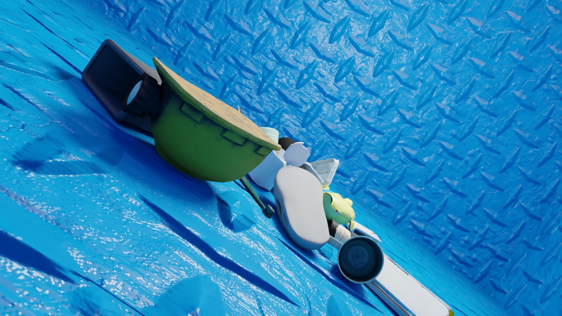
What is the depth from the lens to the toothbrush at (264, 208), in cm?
85.0
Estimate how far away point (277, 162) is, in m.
0.94
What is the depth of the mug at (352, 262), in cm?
76.6
